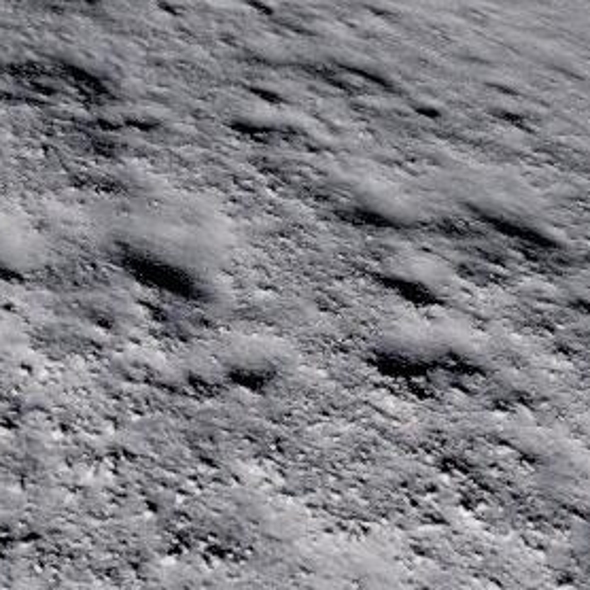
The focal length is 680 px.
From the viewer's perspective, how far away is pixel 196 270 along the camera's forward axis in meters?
6.42

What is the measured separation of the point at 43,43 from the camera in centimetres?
944

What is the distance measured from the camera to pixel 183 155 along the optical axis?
25.8 feet

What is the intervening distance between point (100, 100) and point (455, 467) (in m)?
6.19

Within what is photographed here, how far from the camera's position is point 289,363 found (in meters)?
5.74

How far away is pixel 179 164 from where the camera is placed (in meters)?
7.71

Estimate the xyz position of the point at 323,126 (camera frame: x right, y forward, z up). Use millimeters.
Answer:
(391, 8943, 2280)

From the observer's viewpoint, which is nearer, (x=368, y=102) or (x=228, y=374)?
(x=228, y=374)

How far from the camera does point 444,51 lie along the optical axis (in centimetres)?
1172

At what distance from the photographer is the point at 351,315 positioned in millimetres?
6294

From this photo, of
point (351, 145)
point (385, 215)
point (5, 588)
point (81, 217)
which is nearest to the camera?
point (5, 588)

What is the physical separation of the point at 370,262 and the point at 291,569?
10.9ft

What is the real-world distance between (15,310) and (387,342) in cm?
317

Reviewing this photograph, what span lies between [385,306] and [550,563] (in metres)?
2.60

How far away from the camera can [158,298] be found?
6073 millimetres

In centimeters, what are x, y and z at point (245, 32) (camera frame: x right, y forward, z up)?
(-81, 1092, 433)

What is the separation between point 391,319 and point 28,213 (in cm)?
365

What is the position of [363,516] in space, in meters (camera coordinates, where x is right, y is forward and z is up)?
(0.48, 4.80, -1.52)

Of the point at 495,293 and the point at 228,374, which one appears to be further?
the point at 495,293

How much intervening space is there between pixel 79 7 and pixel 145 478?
8.58m

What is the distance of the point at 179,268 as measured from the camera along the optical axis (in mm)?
6406

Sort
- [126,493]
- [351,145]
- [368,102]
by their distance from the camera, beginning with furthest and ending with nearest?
1. [368,102]
2. [351,145]
3. [126,493]

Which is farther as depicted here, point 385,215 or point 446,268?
point 385,215
